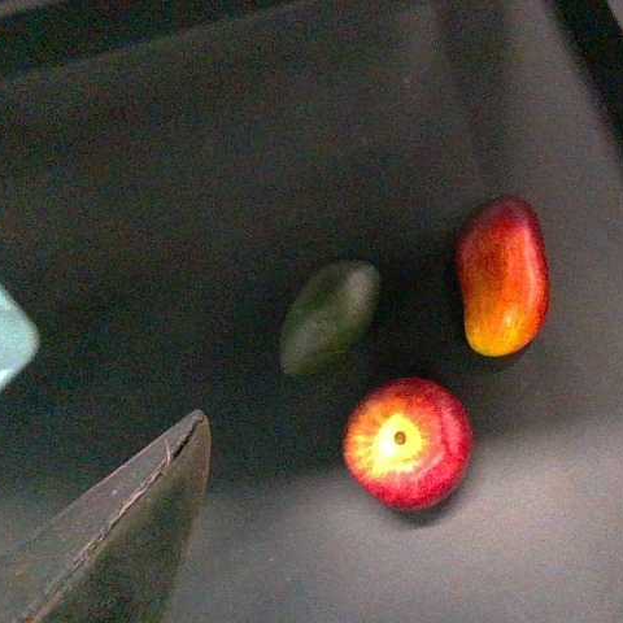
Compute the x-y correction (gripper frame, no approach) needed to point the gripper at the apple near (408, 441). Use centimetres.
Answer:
0.8 cm right and 14.4 cm down
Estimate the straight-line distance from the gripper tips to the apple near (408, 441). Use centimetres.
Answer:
20.8 cm
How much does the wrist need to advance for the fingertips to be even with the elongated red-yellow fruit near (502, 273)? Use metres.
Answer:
0.245 m
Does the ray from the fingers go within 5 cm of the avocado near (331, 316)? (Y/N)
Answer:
N
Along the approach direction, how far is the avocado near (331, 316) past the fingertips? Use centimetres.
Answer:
23.8 cm
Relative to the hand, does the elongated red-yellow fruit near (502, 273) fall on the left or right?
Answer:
right
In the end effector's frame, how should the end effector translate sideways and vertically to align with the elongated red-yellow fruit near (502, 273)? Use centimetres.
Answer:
7.5 cm right and 8.0 cm down
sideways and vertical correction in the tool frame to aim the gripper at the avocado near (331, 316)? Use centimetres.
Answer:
4.2 cm left and 11.0 cm down
